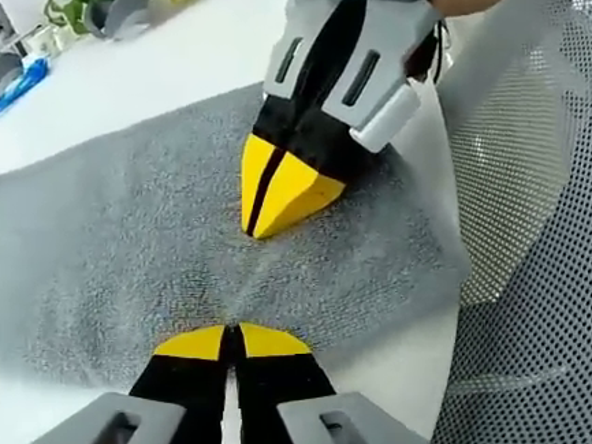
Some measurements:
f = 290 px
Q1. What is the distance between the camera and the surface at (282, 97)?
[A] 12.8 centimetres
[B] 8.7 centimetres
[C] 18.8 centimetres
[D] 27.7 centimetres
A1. A

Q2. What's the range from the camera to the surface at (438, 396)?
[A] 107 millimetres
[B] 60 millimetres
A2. A

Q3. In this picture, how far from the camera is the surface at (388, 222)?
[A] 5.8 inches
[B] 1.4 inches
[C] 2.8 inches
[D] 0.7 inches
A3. A

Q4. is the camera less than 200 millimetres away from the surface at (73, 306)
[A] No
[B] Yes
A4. B

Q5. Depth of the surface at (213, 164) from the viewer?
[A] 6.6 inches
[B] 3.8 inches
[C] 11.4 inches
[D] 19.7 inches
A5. A

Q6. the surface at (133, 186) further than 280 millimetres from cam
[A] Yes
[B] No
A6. B

